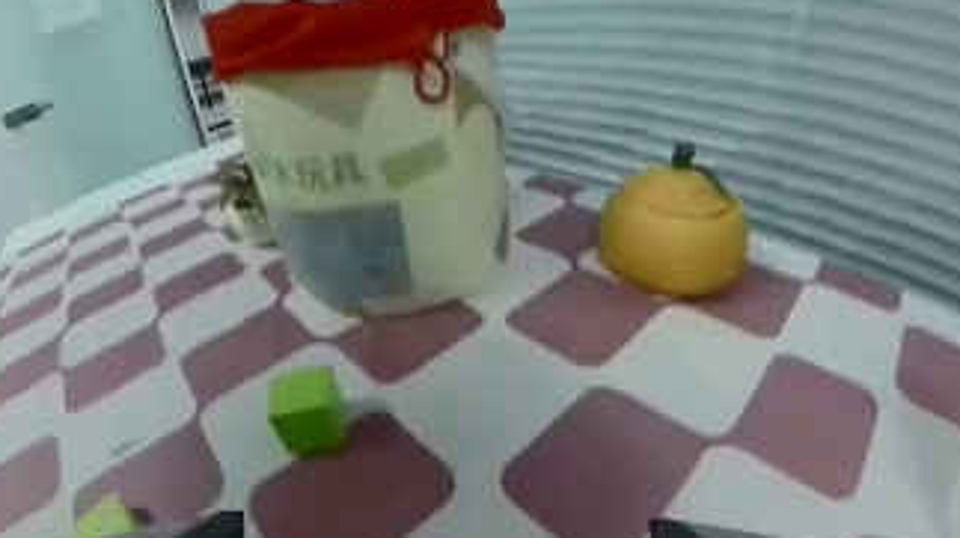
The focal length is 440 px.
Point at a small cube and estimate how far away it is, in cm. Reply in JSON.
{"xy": [304, 411], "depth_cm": 19.9}
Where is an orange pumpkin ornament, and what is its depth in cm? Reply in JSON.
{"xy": [682, 230], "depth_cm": 24.7}
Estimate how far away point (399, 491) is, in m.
0.191
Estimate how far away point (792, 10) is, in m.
0.283
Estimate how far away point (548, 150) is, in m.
0.579
